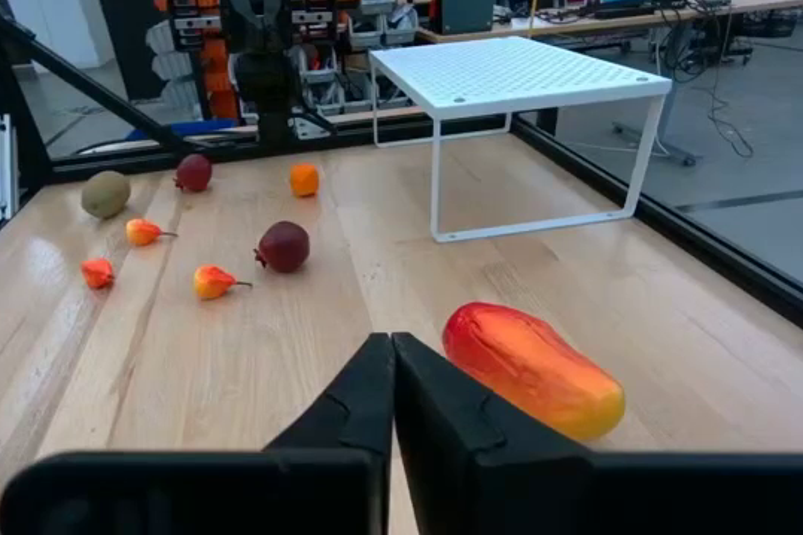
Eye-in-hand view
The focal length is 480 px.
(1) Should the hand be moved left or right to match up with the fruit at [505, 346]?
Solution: Should be right.
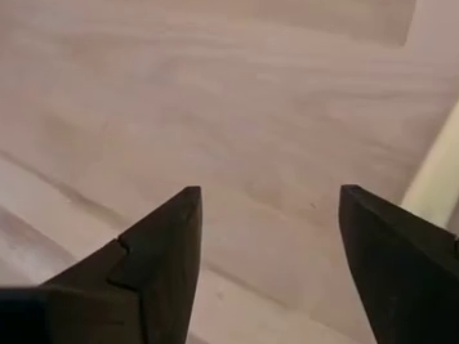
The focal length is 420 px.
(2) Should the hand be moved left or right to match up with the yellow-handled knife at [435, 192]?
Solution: Should be right.
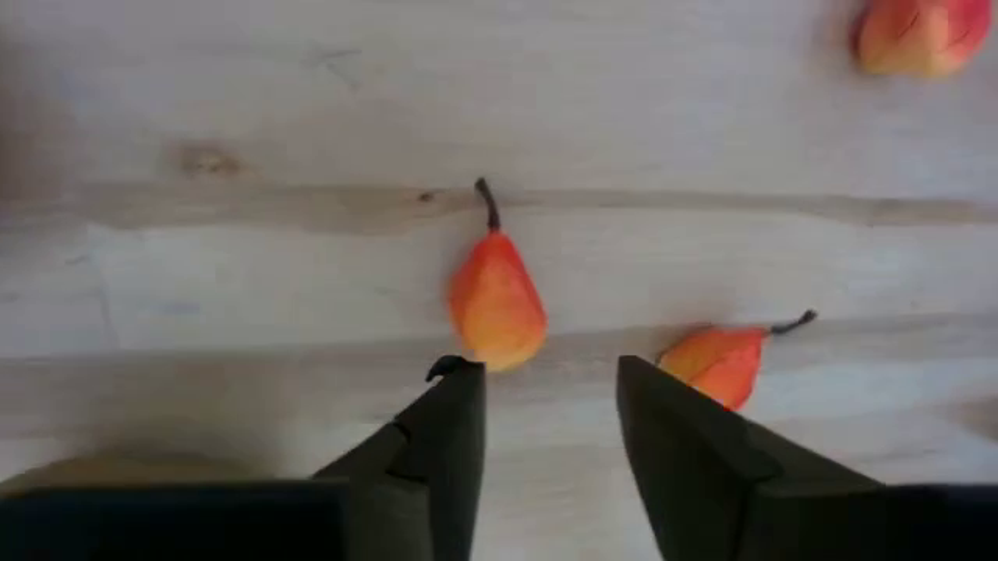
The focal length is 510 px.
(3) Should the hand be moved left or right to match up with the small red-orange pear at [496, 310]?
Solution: Should be left.
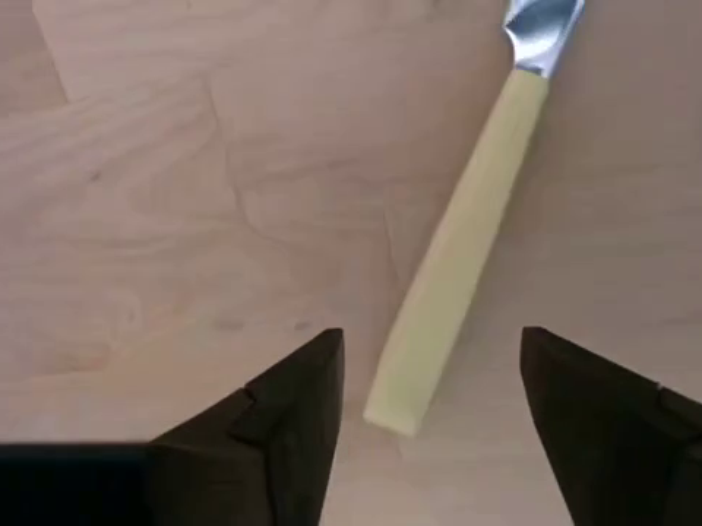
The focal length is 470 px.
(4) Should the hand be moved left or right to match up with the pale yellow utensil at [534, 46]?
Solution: Should be right.
